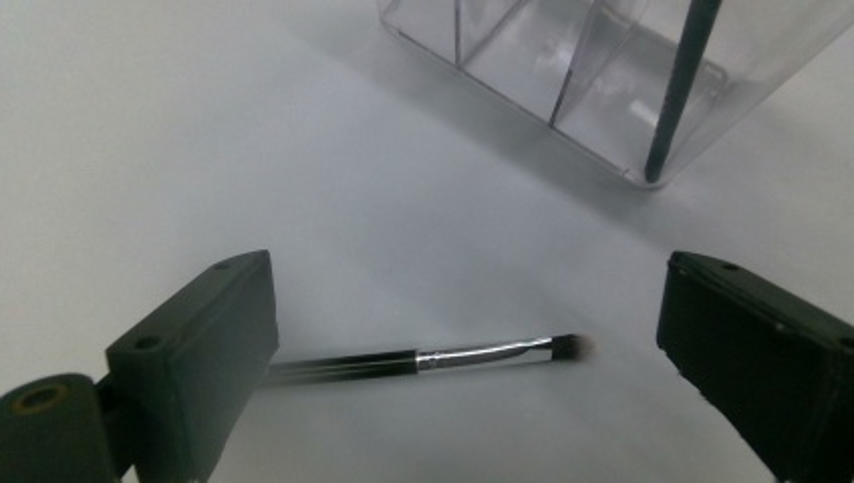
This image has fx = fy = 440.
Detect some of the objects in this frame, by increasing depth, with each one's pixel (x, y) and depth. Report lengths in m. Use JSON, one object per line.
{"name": "dark green stick", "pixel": [659, 143], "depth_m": 0.134}
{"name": "clear plastic organizer", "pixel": [643, 87], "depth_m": 0.152}

